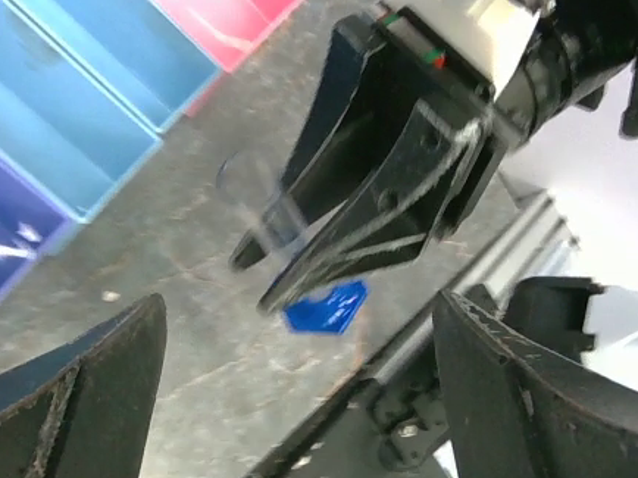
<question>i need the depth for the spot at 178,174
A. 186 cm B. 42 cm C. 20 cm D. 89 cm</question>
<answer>B</answer>
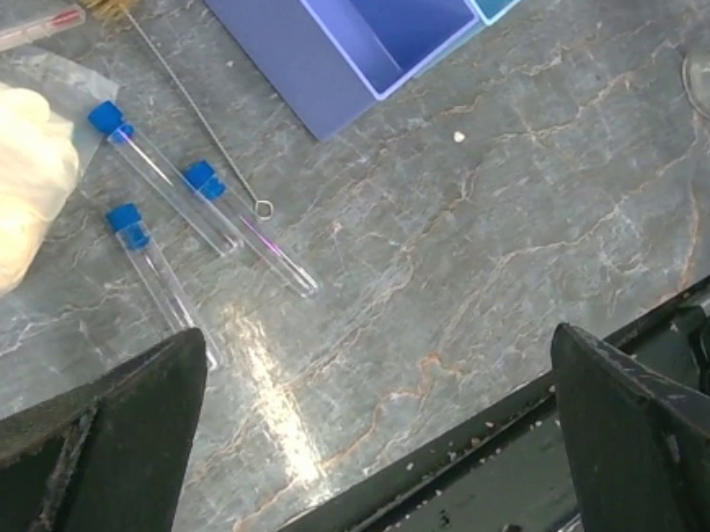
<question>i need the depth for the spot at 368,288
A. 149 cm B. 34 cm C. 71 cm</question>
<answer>B</answer>
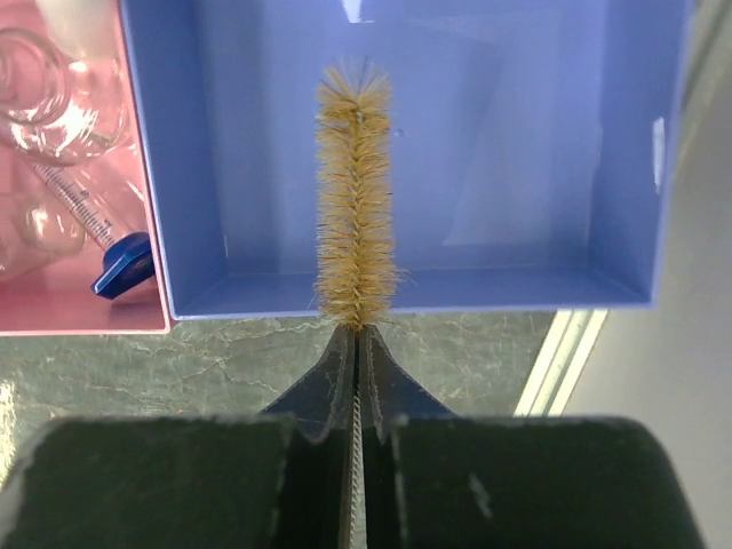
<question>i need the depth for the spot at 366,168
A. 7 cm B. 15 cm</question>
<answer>B</answer>
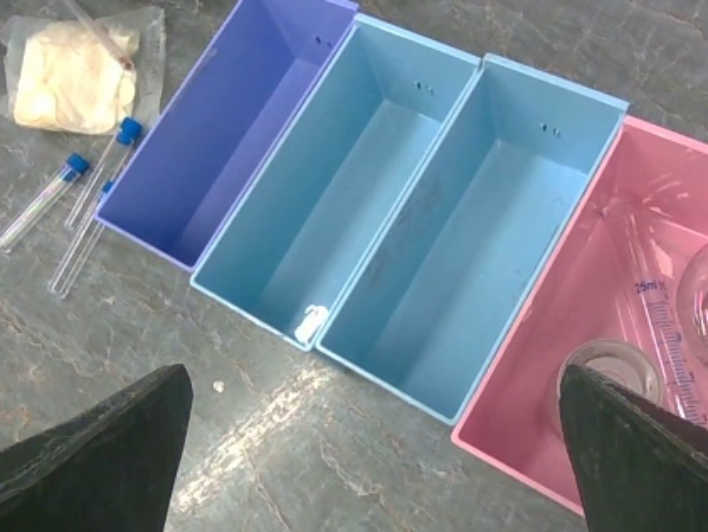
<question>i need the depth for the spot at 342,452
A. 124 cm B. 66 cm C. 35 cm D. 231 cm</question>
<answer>C</answer>
